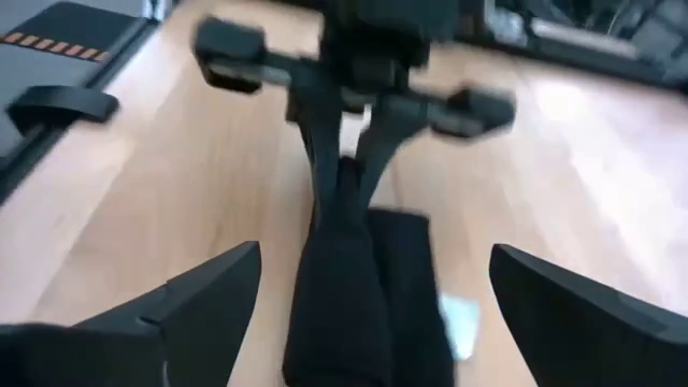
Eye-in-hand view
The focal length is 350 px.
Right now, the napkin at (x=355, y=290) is 61 mm from the gripper tips.
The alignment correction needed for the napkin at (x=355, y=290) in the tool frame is 6 mm left and 44 mm down.
